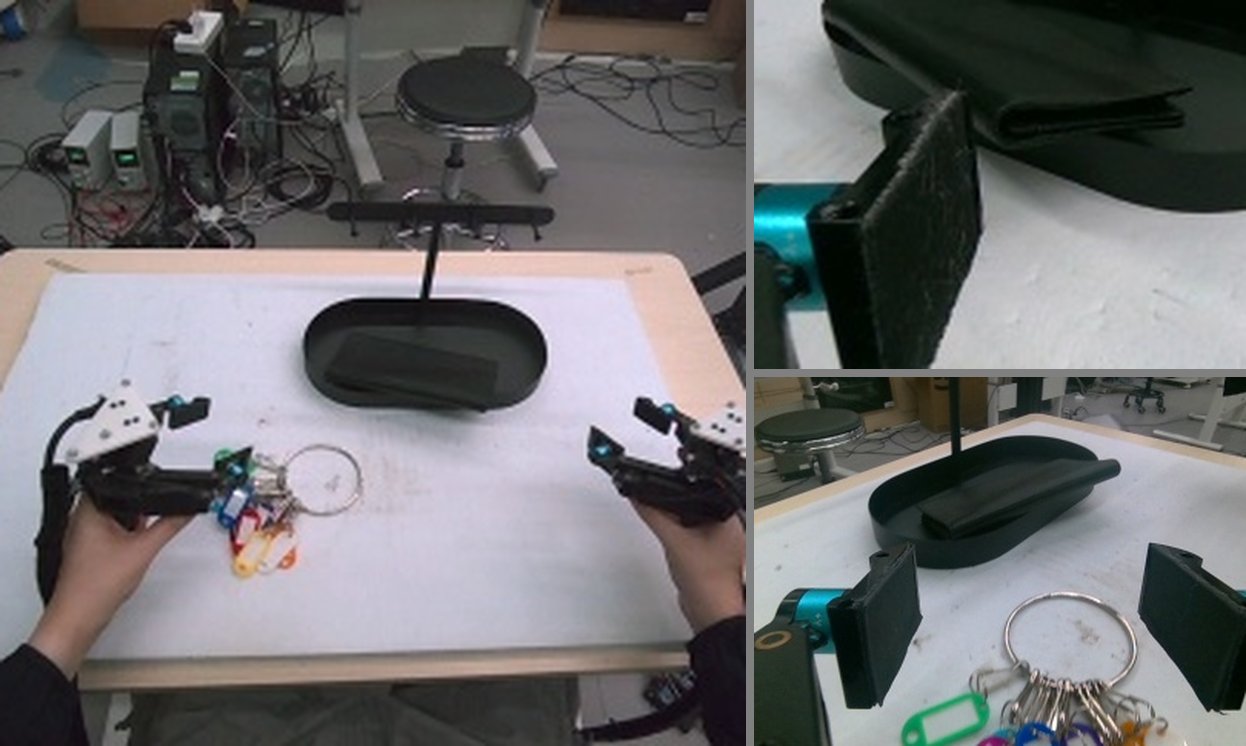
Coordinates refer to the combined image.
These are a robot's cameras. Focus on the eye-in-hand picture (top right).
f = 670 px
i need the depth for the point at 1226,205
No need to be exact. 247 millimetres
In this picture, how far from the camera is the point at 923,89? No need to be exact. 289 millimetres
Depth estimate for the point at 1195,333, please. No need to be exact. 209 millimetres
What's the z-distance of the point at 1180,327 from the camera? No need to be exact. 212 millimetres
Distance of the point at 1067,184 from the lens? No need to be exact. 280 millimetres
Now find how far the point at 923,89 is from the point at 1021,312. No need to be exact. 109 millimetres
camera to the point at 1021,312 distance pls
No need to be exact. 231 millimetres
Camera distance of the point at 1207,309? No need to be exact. 215 millimetres
